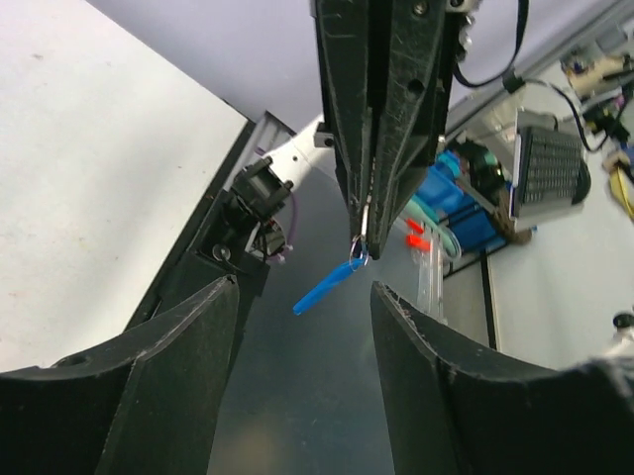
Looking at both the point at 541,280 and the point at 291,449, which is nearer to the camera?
the point at 291,449

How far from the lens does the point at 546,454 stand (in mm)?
42

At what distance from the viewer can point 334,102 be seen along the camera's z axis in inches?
7.35

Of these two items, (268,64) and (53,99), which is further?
(268,64)

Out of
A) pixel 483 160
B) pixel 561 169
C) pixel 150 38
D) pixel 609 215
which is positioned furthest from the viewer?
pixel 609 215

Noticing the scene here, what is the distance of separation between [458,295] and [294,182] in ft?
7.053

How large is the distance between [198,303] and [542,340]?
8.271ft

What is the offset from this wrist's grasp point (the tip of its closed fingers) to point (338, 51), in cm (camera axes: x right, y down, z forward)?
(1.6, -10.5, 3.0)

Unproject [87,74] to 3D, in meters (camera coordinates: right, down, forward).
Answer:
(-0.371, -0.273, 0.628)

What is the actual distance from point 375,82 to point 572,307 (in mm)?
2448

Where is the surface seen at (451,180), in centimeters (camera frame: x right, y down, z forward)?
(40.6, -18.3, 115.8)

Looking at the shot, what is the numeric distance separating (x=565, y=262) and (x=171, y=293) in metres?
2.440

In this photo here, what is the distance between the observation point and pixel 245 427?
0.536 metres

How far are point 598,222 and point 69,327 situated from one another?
2674 mm

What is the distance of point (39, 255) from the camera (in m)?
0.475

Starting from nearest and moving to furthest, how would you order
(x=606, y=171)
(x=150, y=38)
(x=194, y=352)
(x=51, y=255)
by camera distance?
(x=194, y=352) → (x=51, y=255) → (x=150, y=38) → (x=606, y=171)

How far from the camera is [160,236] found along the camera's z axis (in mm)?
585

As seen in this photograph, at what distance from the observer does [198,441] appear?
0.346ft

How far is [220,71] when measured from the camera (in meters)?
0.798

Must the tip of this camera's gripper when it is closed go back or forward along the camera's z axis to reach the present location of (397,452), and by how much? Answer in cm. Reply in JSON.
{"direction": "back", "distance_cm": 4.9}

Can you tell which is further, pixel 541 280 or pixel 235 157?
pixel 541 280

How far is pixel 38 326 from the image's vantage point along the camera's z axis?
0.444m

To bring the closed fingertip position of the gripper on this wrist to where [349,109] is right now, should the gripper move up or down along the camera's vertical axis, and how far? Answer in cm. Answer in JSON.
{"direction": "up", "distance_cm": 8.0}

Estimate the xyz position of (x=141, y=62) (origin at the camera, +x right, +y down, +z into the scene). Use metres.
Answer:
(-0.318, -0.328, 0.706)

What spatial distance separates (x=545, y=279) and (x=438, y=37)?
2.597m

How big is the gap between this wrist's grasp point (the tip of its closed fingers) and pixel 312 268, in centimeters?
59.3

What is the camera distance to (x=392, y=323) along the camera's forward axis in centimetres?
10.5
